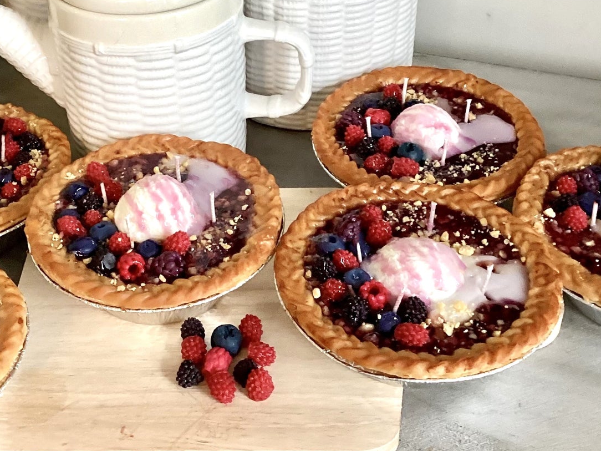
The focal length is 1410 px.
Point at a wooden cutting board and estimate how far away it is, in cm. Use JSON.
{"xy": [165, 422], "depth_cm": 81.2}
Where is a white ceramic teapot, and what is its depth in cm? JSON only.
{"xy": [147, 56], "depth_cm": 90.0}
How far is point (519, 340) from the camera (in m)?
0.787
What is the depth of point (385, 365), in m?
0.784
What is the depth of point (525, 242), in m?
0.845
